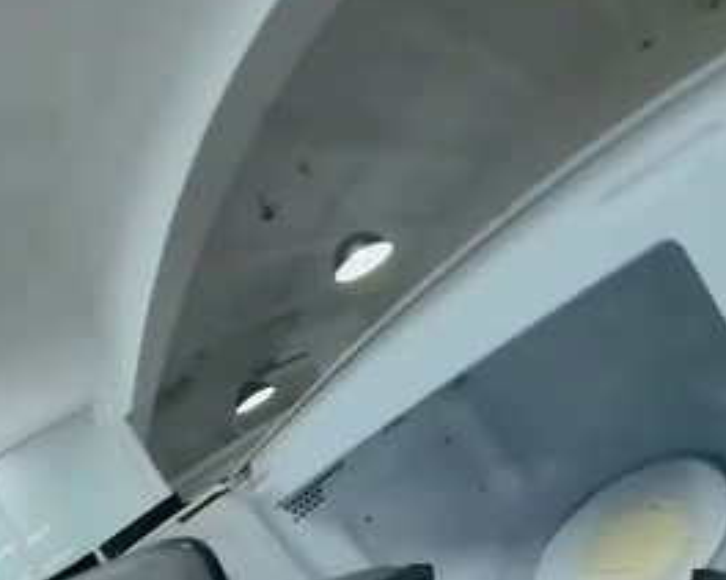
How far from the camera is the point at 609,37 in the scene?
13.621ft

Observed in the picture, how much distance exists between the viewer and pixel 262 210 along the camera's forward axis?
4277mm

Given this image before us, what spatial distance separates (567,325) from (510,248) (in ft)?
0.907

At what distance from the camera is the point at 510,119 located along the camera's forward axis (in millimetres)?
5044

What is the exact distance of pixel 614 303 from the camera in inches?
12.92

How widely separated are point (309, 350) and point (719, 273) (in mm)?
6479

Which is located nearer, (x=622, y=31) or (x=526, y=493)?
(x=526, y=493)

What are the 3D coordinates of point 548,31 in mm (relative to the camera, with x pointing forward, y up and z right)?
(3836, 2776, 1634)

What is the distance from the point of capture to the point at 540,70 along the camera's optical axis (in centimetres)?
438.0

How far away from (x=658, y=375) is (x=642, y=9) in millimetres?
5537

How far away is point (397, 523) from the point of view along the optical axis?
0.311 meters

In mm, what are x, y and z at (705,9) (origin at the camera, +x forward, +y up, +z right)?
(3883, 4083, 3914)

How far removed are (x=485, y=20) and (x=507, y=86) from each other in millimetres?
1111

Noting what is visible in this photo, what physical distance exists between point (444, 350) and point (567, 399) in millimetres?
301

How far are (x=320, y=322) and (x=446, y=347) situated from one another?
650.6cm

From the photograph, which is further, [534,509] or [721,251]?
[534,509]

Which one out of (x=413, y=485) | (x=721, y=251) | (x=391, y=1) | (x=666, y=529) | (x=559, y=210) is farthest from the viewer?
(x=391, y=1)

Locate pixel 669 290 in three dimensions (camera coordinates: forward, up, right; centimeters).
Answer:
(29.3, 1.0, 25.6)

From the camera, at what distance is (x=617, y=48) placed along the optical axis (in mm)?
4343

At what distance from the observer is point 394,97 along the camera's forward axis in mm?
4005

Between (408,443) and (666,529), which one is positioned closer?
(666,529)

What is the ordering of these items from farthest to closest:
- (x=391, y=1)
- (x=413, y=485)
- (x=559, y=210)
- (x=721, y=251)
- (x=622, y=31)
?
(x=622, y=31) > (x=391, y=1) > (x=413, y=485) > (x=559, y=210) > (x=721, y=251)

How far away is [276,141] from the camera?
378.4 cm
